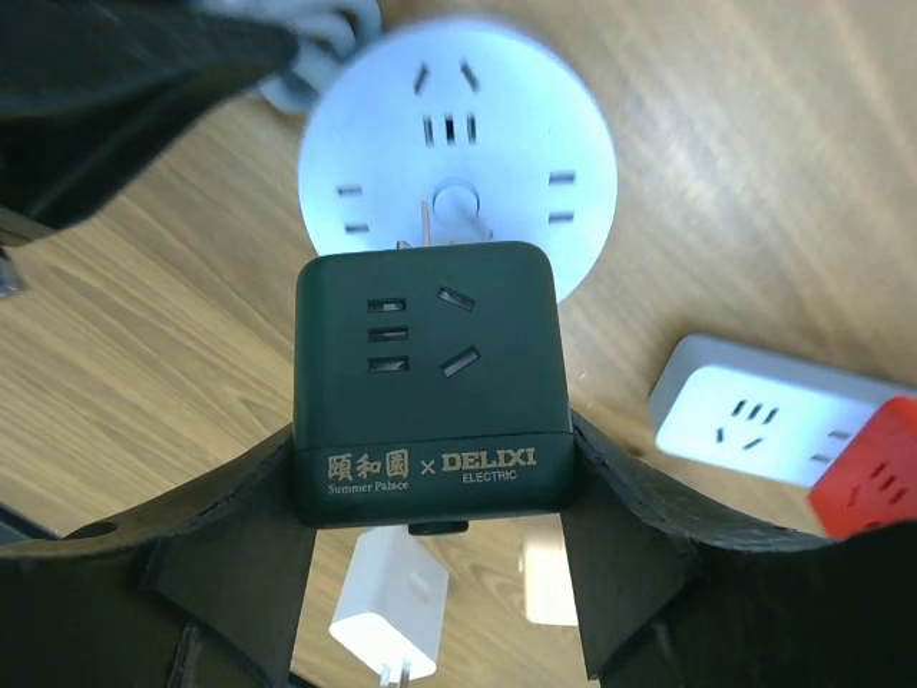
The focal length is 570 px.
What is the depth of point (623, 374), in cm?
24.3
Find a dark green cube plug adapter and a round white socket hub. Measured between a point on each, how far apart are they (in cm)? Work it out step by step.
Dark green cube plug adapter: at (431, 414), depth ≈ 11.0 cm
Round white socket hub: at (460, 118), depth ≈ 16.0 cm
Gap across the image ≈ 7.8 cm
Depth gap = 16.0 - 11.0 = 5.0 cm
Distance = √(gap across the image² + depth gap²) = √(7.8² + 5.0²) = 9.3 cm
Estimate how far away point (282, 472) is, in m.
0.111
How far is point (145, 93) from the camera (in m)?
0.110
